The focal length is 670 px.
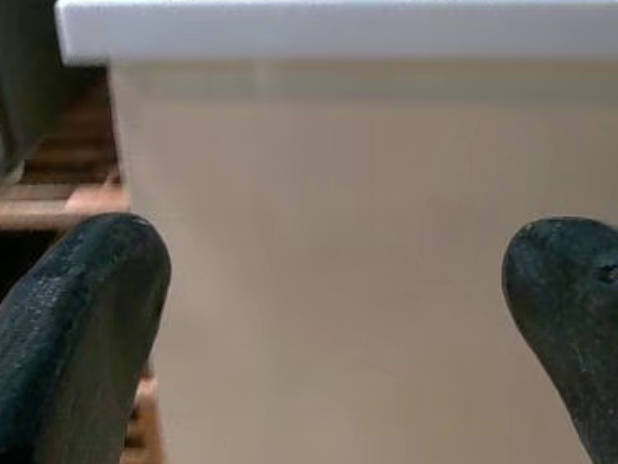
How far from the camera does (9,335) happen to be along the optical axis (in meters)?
0.07

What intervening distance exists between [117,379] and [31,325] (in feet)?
0.06

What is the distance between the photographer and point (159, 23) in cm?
37.7

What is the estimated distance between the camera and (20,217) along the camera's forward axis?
476 mm

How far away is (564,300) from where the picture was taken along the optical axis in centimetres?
8.8

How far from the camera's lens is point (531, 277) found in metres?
0.10

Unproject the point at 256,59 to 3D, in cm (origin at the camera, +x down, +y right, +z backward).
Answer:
(-10.3, -3.1, -39.2)

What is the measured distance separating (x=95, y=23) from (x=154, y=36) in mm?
34

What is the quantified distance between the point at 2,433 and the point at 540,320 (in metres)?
0.07

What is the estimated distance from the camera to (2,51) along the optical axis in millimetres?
477

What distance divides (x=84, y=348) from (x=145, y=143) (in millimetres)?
377

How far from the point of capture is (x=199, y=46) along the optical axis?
1.270ft

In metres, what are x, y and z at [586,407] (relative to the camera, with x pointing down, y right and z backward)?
(0.022, 0.035, -0.086)

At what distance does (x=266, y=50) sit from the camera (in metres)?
0.39

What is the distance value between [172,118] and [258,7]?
95 millimetres

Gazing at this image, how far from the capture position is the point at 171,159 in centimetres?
43.6

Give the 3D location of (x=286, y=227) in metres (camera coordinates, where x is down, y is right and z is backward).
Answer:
(-0.004, -0.016, -0.460)
